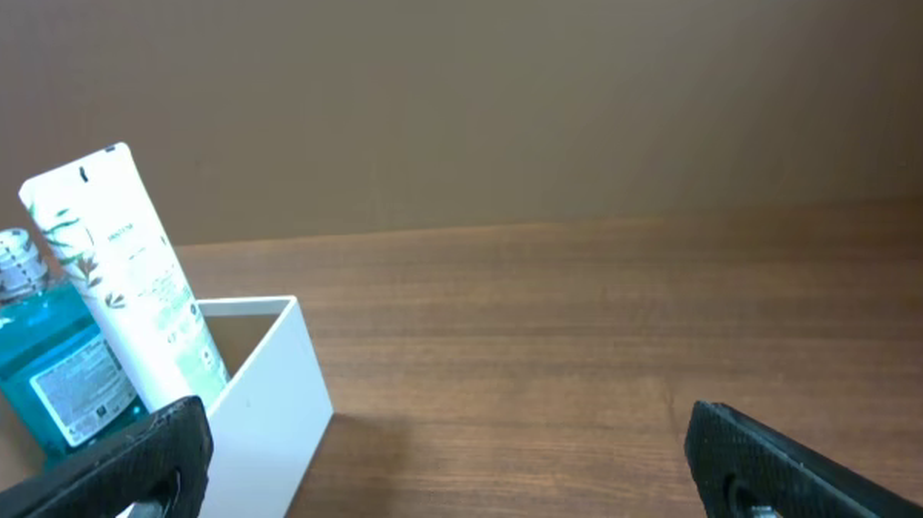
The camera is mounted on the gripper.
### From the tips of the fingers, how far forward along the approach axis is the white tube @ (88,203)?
Around 0.164 meters to go.

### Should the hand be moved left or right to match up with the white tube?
I'm going with left.

